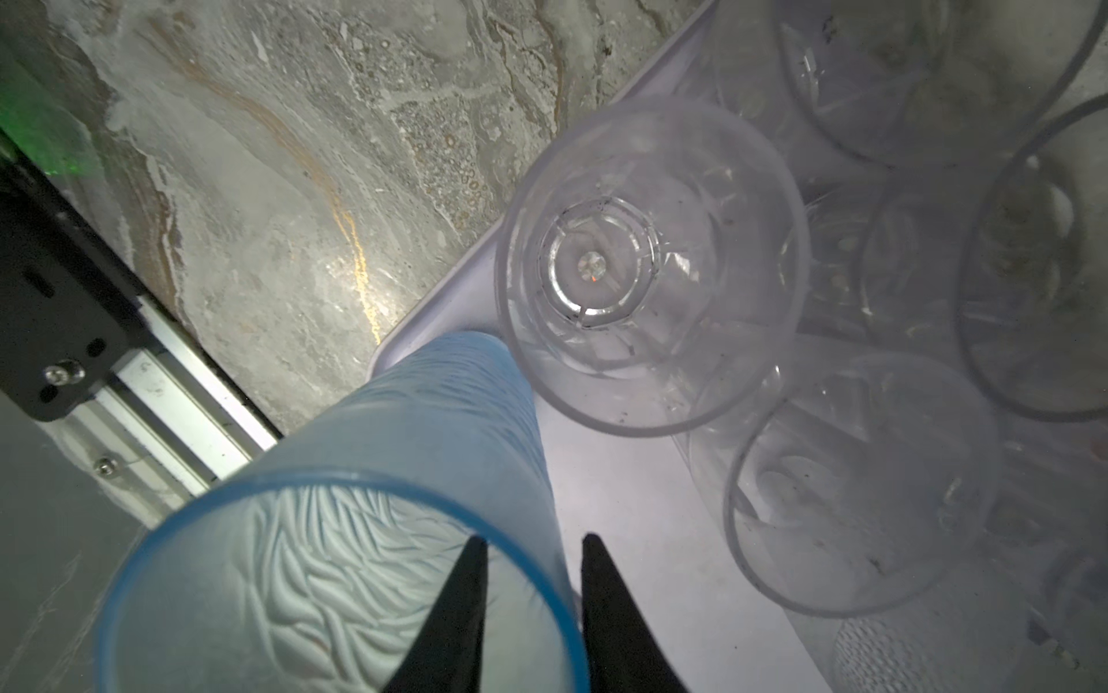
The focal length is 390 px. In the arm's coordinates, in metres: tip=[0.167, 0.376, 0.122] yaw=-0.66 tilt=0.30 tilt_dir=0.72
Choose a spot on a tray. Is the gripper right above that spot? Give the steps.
Tray: pixel (625, 492)
Going straight down, the gripper lands at: (528, 405)
Offset right in the picture ~ 0.054 m
Offset up in the picture ~ -0.047 m
Picture right, in the arm's axes = (cos(yaw), sin(yaw)) = (cos(-0.66), sin(-0.66)) = (0.790, -0.613)
Picture up, in the arm's axes = (-sin(yaw), cos(yaw)) = (0.613, 0.790)
Move = offset right * picture right + offset up * picture up = 0.054 * (0.790, -0.613) + (-0.047) * (0.613, 0.790) = (0.014, -0.070) m
Target = tip + move = (0.167, 0.376) + (0.014, -0.070) = (0.181, 0.306) m
Length of the move = sqrt(0.014**2 + (-0.070)**2) = 0.071 m
Lined up (within 0.02 m)? 0.071 >= 0.02, so no
